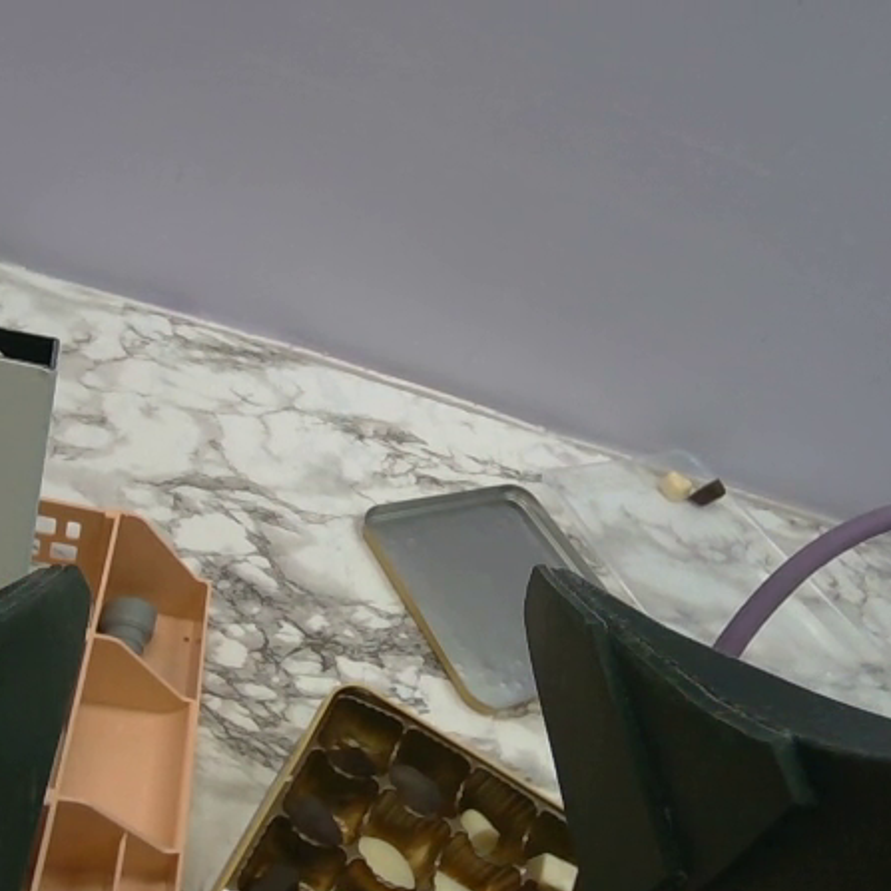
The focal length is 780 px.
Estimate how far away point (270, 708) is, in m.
0.482
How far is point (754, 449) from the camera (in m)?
0.832
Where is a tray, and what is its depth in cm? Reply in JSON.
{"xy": [459, 553], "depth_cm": 63.6}
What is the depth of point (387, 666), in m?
0.533
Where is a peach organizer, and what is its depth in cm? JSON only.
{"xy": [114, 858], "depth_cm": 35.0}
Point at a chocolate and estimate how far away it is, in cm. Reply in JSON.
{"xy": [419, 792], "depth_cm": 42.9}
